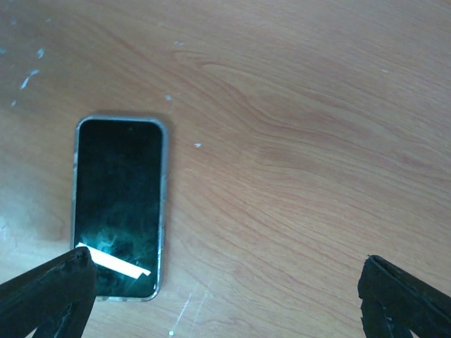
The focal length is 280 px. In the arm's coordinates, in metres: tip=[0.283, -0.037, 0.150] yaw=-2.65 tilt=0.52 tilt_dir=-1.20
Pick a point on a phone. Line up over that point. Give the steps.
Phone: pixel (121, 151)
Where the gripper would land: (220, 210)
Error right in the image: about -0.080 m
Error up in the image: about 0.051 m
Image right, in the arm's axes = (cos(yaw), sin(yaw)) = (cos(-2.65), sin(-2.65)) = (-0.882, -0.472)
Image up, in the arm's axes = (-sin(yaw), cos(yaw)) = (0.472, -0.882)
Move = error right * image right + error up * image up = -0.080 * (-0.882, -0.472) + 0.051 * (0.472, -0.882) = (0.095, -0.007) m
Target = tip + move = (0.283, -0.037) + (0.095, -0.007) = (0.378, -0.044) m
Distance to move = sqrt(0.095^2 + (-0.007)^2) = 0.095 m
Lined up before the move (within 0.02 m)? 0.095 >= 0.02, so no
